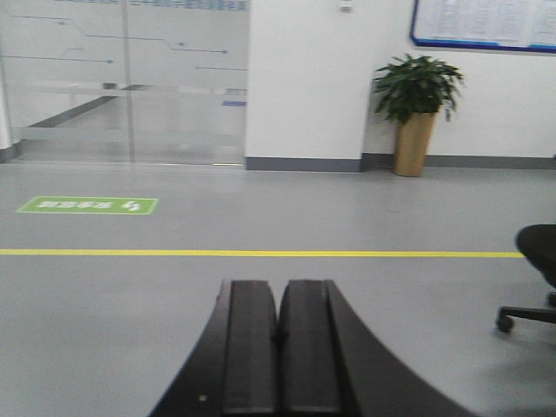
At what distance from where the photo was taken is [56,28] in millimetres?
3090

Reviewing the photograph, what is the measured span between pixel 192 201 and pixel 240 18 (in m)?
1.421

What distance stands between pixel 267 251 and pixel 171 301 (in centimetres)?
59.2

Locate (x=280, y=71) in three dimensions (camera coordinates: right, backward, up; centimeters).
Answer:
(0.6, -326.7, 93.5)

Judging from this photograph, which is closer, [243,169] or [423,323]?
[423,323]

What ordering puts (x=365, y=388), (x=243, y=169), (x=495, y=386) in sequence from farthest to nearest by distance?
1. (x=243, y=169)
2. (x=495, y=386)
3. (x=365, y=388)

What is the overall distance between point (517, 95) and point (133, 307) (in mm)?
3518

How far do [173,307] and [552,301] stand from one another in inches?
62.45

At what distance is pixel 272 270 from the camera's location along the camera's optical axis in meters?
1.982

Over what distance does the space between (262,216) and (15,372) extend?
1502 millimetres

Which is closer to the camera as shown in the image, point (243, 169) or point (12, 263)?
point (12, 263)

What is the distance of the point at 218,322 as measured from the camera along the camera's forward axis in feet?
0.367

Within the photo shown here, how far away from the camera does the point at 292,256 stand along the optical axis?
2.117 metres

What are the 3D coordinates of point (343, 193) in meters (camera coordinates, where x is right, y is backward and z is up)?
(0.458, -3.044, 0.004)

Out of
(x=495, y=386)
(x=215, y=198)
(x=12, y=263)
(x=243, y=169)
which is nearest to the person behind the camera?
(x=495, y=386)

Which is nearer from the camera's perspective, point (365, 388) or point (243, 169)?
point (365, 388)

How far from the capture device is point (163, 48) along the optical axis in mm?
3182

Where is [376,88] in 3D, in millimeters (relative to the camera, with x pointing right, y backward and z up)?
(779, -3437, 849)

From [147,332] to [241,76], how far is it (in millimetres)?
2257

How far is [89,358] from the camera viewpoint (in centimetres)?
139.3

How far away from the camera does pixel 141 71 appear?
3225 millimetres

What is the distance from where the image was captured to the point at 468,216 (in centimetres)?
273.2

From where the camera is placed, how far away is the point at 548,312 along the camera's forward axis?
5.143 feet
